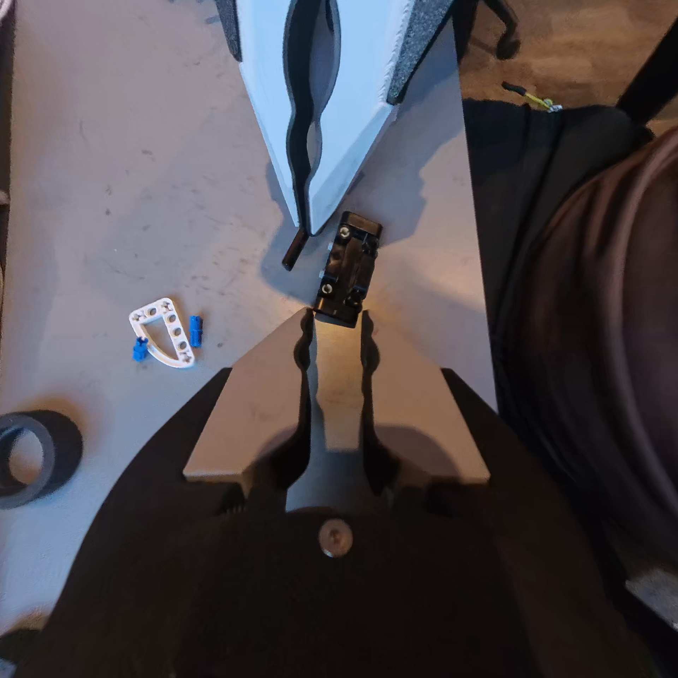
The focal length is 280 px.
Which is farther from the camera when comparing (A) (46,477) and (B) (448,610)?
(A) (46,477)

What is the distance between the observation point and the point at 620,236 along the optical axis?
16.9cm

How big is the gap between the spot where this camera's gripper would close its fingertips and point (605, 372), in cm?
16.0

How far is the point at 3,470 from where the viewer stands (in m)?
0.138

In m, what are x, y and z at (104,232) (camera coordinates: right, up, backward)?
(-0.133, 0.060, -0.161)

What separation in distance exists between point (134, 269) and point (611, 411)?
28.4cm

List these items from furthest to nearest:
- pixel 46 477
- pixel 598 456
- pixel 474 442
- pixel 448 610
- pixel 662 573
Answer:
1. pixel 662 573
2. pixel 598 456
3. pixel 46 477
4. pixel 474 442
5. pixel 448 610

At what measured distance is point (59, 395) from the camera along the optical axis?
147 mm

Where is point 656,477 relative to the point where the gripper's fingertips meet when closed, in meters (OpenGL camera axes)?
(0.170, -0.089, 0.000)

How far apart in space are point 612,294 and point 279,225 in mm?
196

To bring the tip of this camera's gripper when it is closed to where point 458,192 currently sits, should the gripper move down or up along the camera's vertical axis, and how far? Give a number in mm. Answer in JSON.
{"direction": "up", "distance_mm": 71}

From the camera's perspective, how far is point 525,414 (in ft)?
0.737

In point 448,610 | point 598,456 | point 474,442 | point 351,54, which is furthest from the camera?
point 598,456

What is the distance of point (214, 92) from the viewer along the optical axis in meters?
0.175

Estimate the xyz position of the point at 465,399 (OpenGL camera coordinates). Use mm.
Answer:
(37, -18, -82)

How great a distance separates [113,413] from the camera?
14.6 centimetres

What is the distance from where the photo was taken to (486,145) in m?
0.265

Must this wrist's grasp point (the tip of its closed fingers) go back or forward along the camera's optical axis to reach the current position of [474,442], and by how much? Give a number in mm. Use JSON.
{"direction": "back", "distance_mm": 82}

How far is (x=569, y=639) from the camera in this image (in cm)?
4.0

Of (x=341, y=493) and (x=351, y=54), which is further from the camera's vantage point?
(x=341, y=493)

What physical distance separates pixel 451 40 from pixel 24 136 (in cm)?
26.8

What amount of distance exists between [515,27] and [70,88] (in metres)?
1.321

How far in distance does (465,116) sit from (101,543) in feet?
1.237

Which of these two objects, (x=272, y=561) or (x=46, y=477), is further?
(x=46, y=477)

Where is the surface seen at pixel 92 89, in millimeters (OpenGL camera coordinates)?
(-151, 153, -175)

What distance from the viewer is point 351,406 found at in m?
0.148

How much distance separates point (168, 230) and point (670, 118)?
63.15 inches
